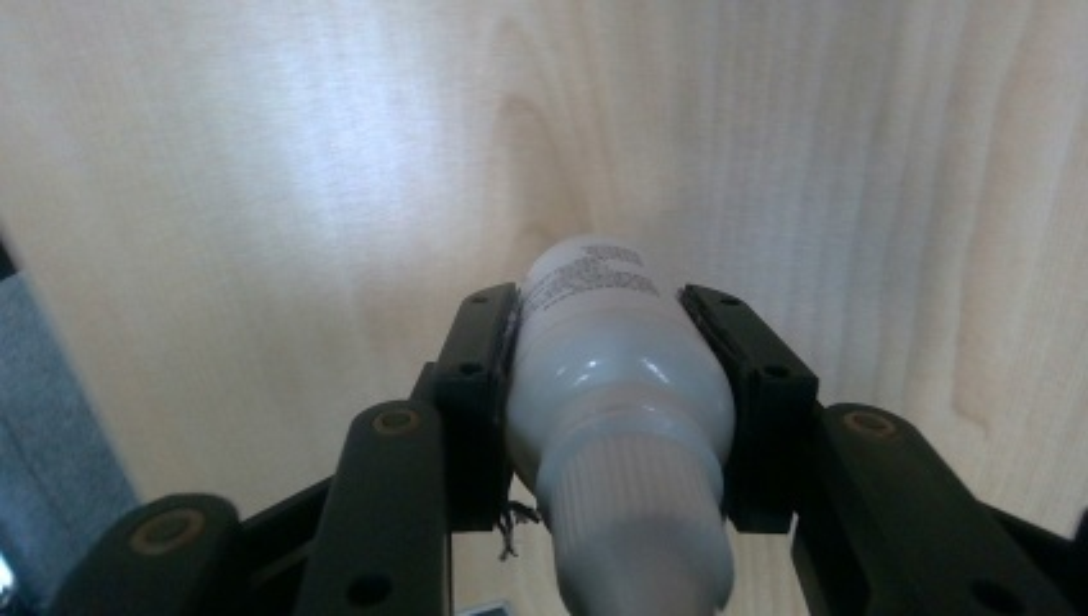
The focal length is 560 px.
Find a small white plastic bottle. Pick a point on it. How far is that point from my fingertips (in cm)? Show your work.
Where the fingertips would meet: pixel (587, 340), depth ≈ 11.2 cm
Small white plastic bottle: pixel (622, 399), depth ≈ 7.0 cm
Ahead = object depth - fingertip depth = 7.0 - 11.2 = -4.2 cm
Right of the fingertips ≈ 0.1 cm
Down from the fingertips ≈ 0.5 cm
Straight-line distance = √(ahead² + right² + down²) = √((-4.2)² + 0.1² + 0.5²) = 4.2 cm
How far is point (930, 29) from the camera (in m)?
0.12
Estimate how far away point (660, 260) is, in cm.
14.1
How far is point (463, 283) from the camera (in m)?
0.14
